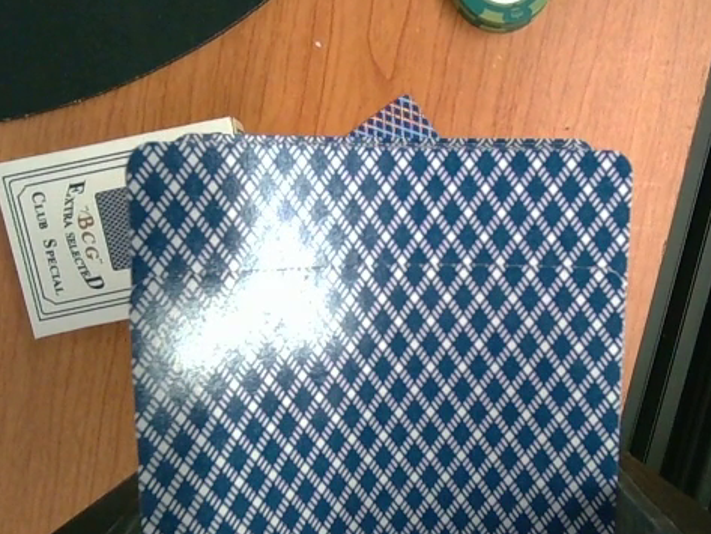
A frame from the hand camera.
> what depth is pixel (599, 382) at
Roughly is fine. Write numbers in words.
Seven centimetres.
> what depth is pixel (466, 474) at
Roughly is fine. Write numbers in words.
Seven centimetres.
> Estimate how far from the lens pixel (522, 324) is. Roughly is fine. Write numbers in words.
Seven centimetres.
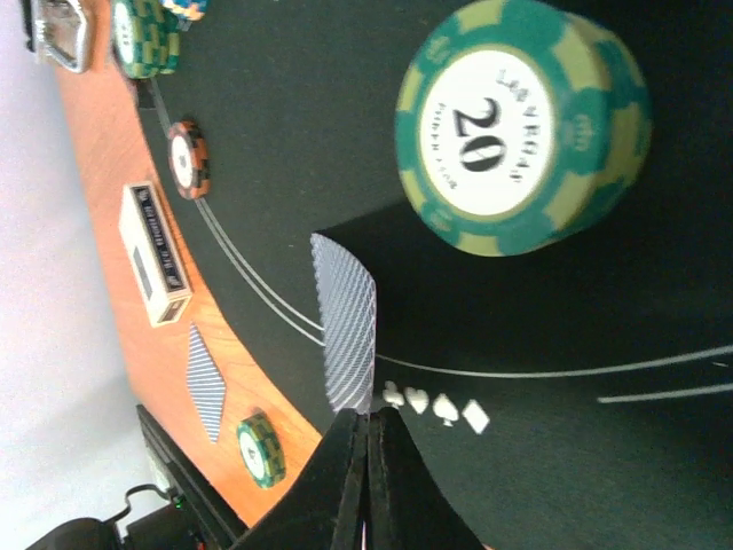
> what depth is pixel (391, 287) at
Roughly is fine. Write numbers in words.
Thirteen centimetres.
> what depth is pixel (285, 83) at
Roughly is fine. Write numbers in words.
Fifteen centimetres.
> Estimate how far from the lens pixel (387, 252) is. Roughly is fine. Write numbers in words.
Thirteen centimetres.
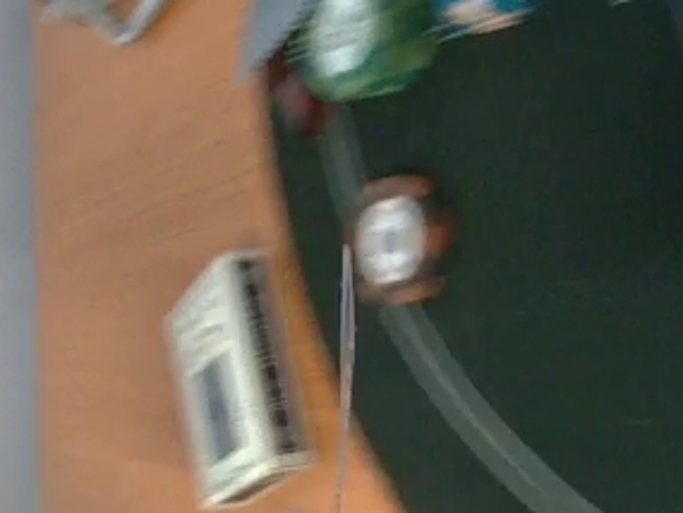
> what depth is pixel (619, 111) at
Roughly is fine. Write numbers in words.
Twenty-two centimetres.
> what depth is pixel (504, 137) at
Roughly is fine. Write numbers in words.
Twenty-six centimetres.
> Estimate how far from the lens pixel (588, 502) is. Roughly is fine. Write numbers in words.
Twenty-three centimetres.
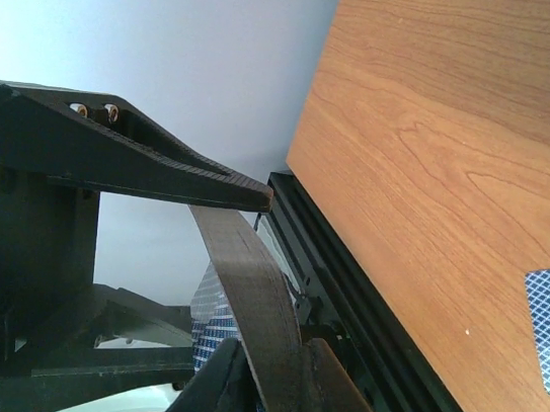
> what depth is pixel (457, 128) at
Roughly is fine. Write numbers in words.
Twenty-seven centimetres.
> what depth is pixel (73, 353) at
Roughly is fine. Write numbers in words.
Thirteen centimetres.
> Estimate how far from the lens pixel (525, 180) is. Roughly is fine. Write numbers in words.
Twenty-two centimetres.
